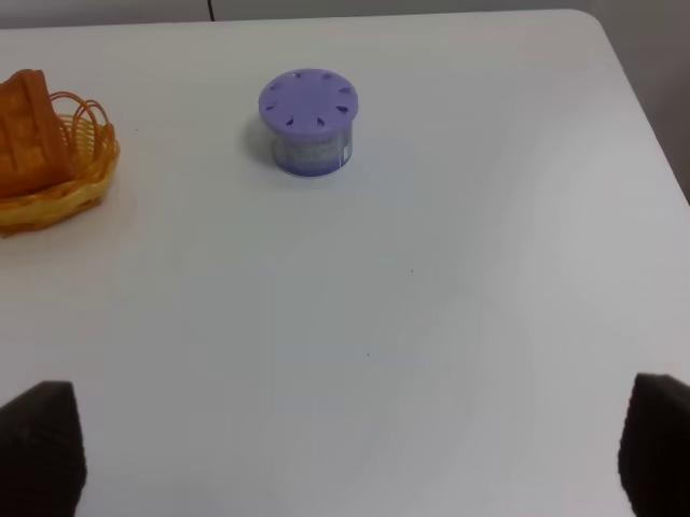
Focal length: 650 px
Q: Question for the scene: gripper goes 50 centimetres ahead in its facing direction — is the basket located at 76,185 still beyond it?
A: no
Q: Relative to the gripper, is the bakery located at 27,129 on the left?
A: yes
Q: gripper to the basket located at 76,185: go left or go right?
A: left
